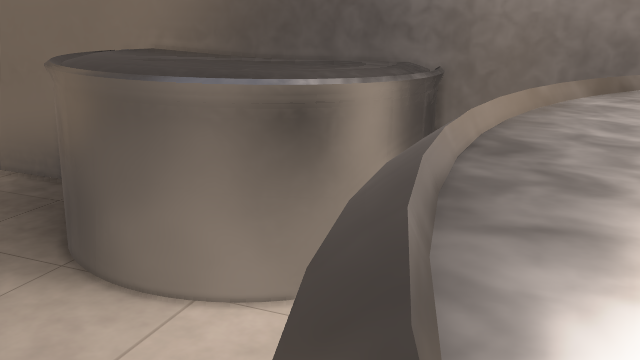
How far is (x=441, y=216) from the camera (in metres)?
0.288

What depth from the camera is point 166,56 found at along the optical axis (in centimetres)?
213.5

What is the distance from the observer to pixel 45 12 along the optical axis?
8.469ft

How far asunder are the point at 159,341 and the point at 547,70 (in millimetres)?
1411

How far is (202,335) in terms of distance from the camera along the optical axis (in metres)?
1.476

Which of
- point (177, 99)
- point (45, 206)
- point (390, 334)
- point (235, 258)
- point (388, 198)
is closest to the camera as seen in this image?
point (390, 334)

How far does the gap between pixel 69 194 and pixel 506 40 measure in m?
1.457

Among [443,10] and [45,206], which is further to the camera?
[45,206]

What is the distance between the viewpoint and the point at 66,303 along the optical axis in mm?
1618

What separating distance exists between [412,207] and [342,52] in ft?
6.395

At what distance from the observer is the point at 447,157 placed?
381 millimetres

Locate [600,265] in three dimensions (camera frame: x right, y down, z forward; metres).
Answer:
(0.110, 0.034, 0.235)

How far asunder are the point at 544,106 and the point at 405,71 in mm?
1184

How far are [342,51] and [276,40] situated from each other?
262 millimetres

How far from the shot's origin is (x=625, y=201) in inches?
12.58

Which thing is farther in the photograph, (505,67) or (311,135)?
(505,67)

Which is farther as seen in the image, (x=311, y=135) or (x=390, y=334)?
(x=311, y=135)

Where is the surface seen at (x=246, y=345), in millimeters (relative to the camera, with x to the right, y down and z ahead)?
(-177, 398, 1437)

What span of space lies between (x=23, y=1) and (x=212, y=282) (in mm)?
1755

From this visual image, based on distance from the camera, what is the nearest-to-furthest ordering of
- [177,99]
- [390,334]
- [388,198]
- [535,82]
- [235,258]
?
[390,334]
[388,198]
[177,99]
[235,258]
[535,82]

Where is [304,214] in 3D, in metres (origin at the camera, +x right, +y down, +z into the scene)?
(-0.042, 0.093, 1.615)

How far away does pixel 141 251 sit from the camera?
165.6cm

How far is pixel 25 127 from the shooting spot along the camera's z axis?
278.6 cm
